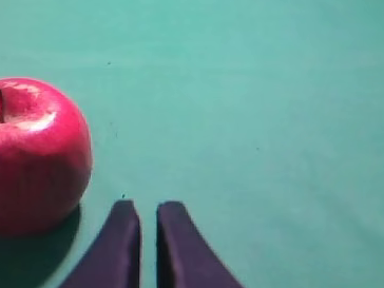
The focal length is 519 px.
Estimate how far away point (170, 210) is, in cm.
11.5
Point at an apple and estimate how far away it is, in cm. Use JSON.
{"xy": [11, 153], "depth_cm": 22.7}
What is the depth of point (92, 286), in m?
0.082
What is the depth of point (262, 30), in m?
0.438
